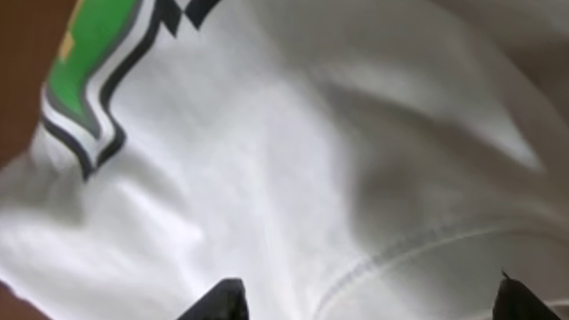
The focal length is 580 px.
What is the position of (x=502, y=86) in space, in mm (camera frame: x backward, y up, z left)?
(-122, 16, -48)

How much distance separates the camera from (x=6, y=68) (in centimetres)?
28.6

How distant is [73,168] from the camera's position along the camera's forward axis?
0.669ft

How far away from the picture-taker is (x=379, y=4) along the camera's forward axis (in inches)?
5.33

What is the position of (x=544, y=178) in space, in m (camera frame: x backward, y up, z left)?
(-0.119, -0.004, -0.056)

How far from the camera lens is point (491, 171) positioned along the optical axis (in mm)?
118

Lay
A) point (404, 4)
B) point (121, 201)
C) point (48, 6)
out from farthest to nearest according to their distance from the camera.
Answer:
point (48, 6), point (121, 201), point (404, 4)

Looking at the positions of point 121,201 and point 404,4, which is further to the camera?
point 121,201

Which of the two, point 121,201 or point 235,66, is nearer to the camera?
point 235,66

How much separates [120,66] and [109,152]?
0.091ft

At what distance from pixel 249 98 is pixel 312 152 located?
2.4cm

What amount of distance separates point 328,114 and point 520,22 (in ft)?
0.18

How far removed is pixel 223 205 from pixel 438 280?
0.204 feet

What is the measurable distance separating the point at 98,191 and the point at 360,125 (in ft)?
0.32

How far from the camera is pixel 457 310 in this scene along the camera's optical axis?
111 mm

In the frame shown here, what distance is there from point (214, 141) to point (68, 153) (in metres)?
0.08

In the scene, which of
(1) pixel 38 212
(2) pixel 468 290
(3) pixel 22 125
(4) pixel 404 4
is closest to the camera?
(2) pixel 468 290

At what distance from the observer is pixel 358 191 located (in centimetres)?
12.0

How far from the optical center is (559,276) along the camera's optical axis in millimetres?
113

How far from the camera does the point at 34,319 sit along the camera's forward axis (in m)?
0.31

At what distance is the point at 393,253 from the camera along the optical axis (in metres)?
0.12

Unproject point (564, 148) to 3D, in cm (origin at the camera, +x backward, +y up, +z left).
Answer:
(-12.6, 0.2, -6.5)

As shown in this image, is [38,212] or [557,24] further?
[38,212]
